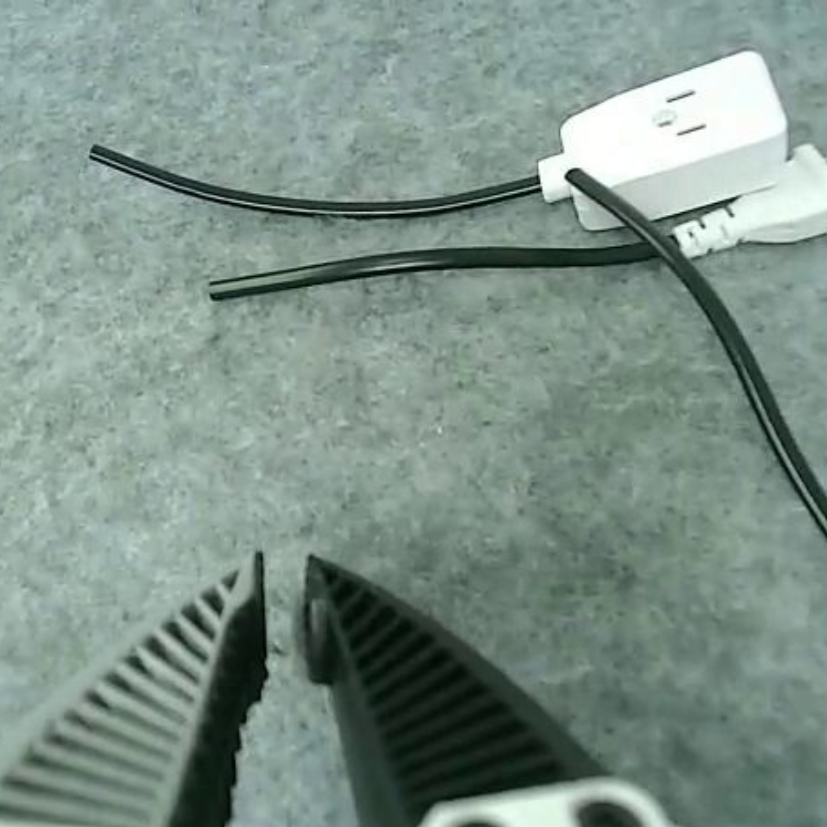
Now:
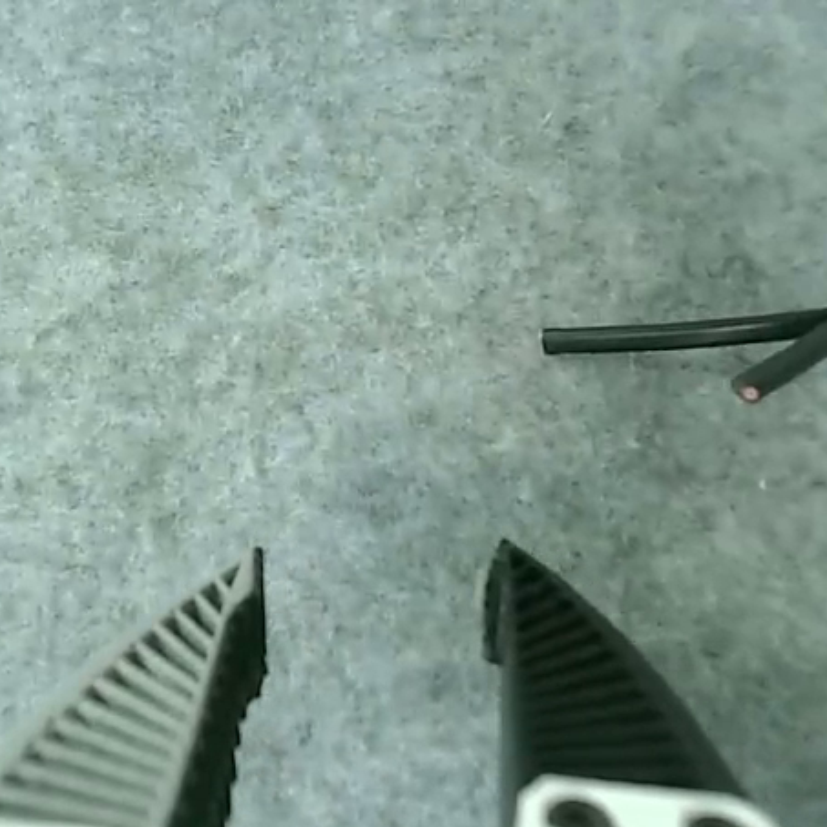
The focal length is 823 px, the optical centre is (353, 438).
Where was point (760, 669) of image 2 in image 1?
[459, 571]
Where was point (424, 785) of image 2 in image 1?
hidden
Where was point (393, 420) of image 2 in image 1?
[158, 443]
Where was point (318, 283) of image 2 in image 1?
[91, 353]
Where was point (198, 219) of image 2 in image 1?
out of view
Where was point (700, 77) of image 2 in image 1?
[364, 159]
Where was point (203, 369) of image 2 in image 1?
[2, 435]
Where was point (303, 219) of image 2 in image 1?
[77, 308]
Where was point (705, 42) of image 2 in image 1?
[365, 135]
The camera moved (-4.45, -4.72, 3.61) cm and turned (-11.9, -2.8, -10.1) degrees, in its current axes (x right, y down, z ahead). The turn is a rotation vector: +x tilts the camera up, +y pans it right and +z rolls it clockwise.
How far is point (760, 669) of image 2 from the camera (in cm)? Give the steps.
In image 1: (459, 571)
Lens distortion: small
With the camera's turn undone = (459, 571) rotated by (11.9, 2.8, 10.1) degrees = (488, 420)
Parallax in x = 488 − 760 = -272 px
Pixels from centre = 488 − 353 = 135 px
Depth = (focal length × move right − pixels from centre × move ahead) / parallax = (823 × (-4.45) − 135 × 3.61) / (-272) = (-3662.35 − 487.35) / (-272) = -4149.7 / (-272) = 15.3 cm
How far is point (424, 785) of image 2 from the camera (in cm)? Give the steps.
In image 1: hidden, so can't triangulate
Estimated depth ≈ 15.8 cm
